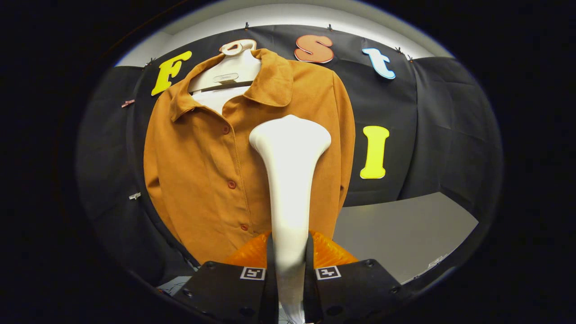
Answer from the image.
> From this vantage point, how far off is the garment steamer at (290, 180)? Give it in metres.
0.12 metres
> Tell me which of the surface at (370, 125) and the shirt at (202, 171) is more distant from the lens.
The surface at (370, 125)
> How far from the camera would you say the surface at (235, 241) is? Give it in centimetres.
25 centimetres
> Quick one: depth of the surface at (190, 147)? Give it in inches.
8 inches
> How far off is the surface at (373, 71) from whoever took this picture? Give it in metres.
0.51 metres
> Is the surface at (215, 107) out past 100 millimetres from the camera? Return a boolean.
True
